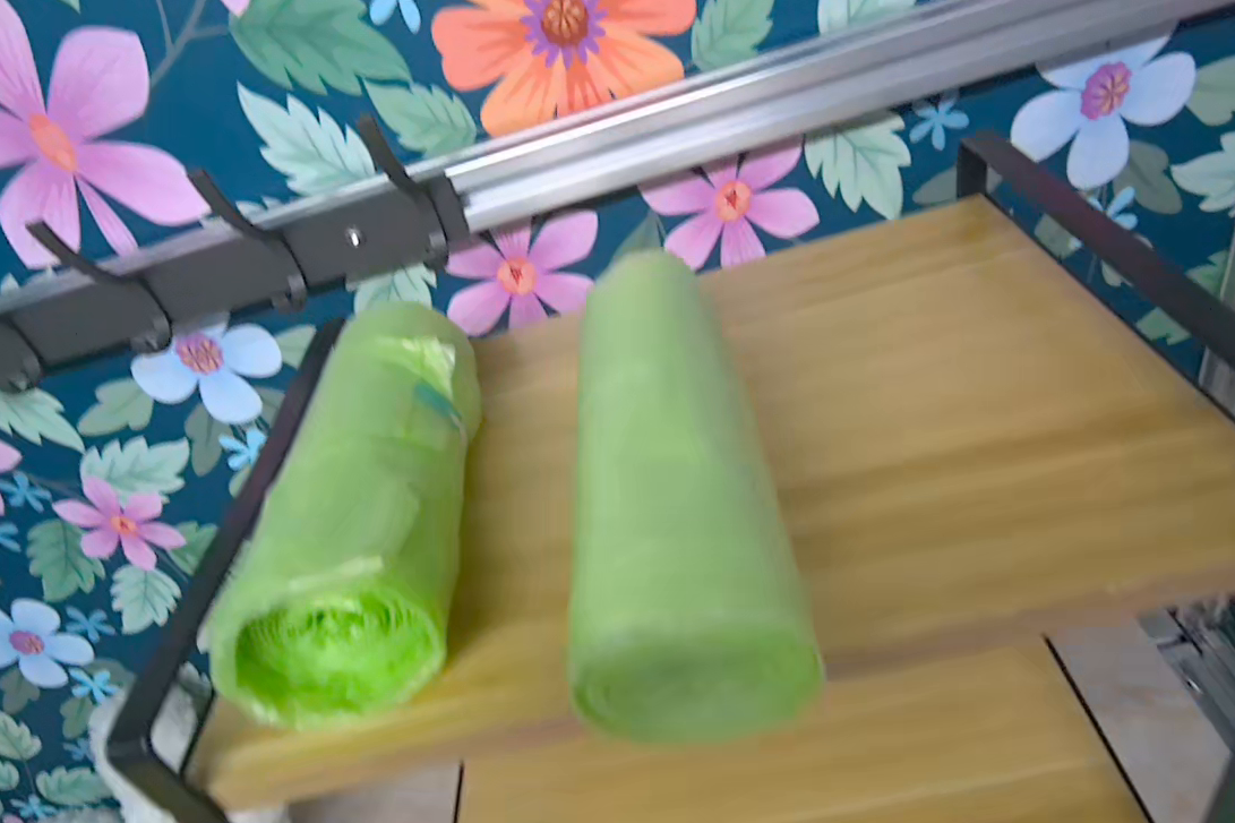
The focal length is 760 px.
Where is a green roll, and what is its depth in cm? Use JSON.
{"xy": [694, 649], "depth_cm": 14.4}
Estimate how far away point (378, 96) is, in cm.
36.3
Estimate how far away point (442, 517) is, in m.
0.211
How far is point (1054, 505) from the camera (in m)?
0.193
